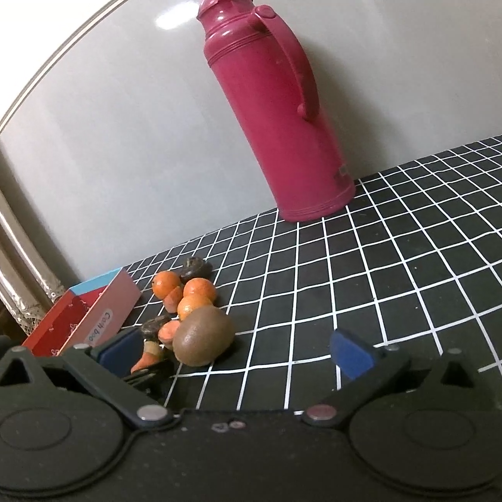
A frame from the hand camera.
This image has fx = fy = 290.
Would you mind estimating how wide the kiwi @ (x=204, y=335) is (millimeters)?

approximately 60 mm

